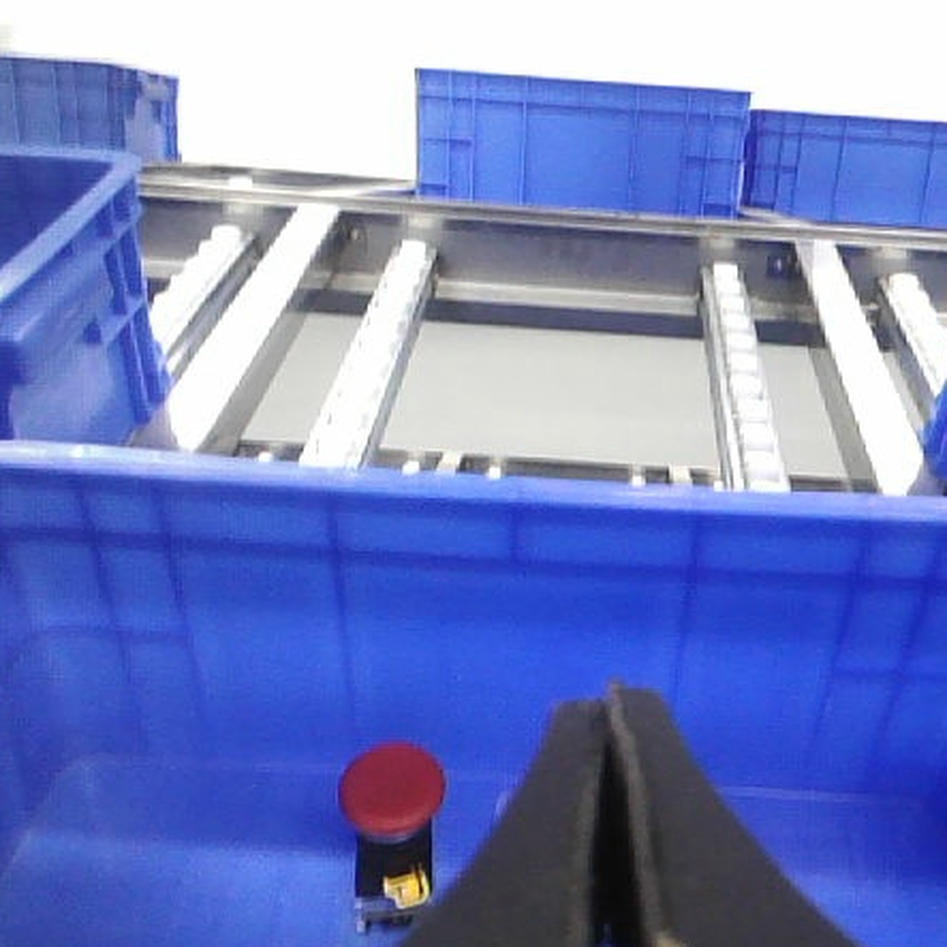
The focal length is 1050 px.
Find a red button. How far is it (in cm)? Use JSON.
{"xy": [392, 789], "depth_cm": 38.6}
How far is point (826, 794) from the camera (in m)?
0.481
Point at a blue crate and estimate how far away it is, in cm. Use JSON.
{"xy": [501, 137], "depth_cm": 134.7}
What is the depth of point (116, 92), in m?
1.692
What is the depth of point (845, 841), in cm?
46.4
